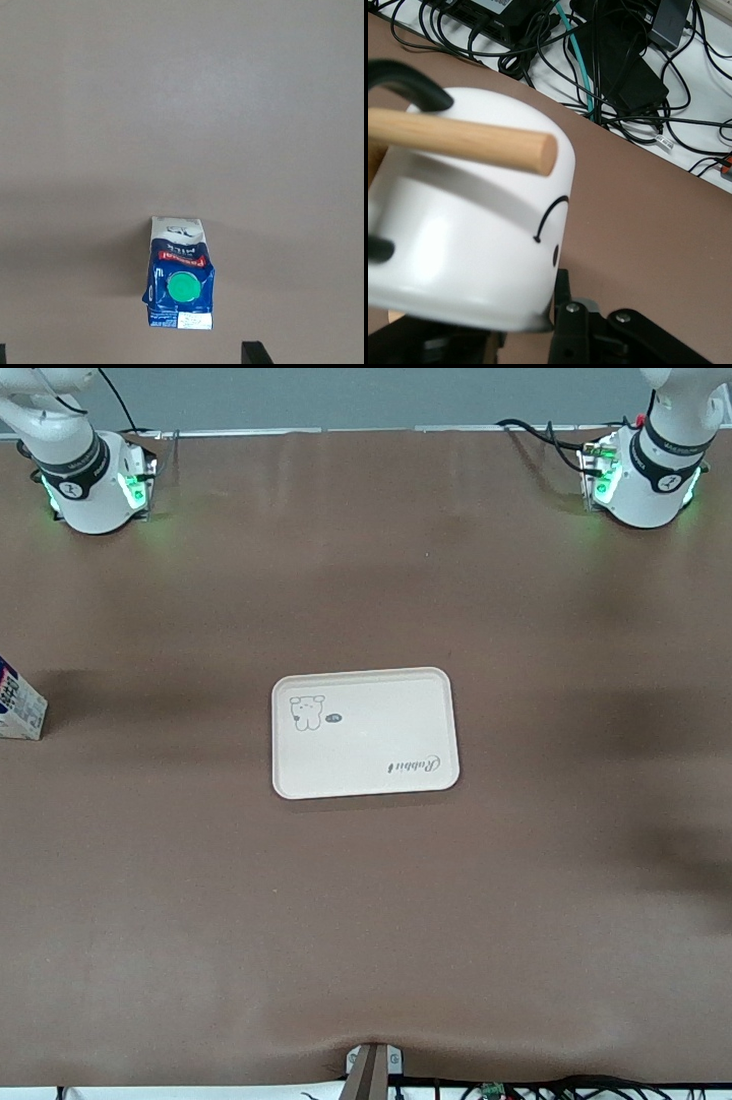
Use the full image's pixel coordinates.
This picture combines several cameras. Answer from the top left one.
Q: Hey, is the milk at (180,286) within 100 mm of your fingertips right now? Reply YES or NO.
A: NO
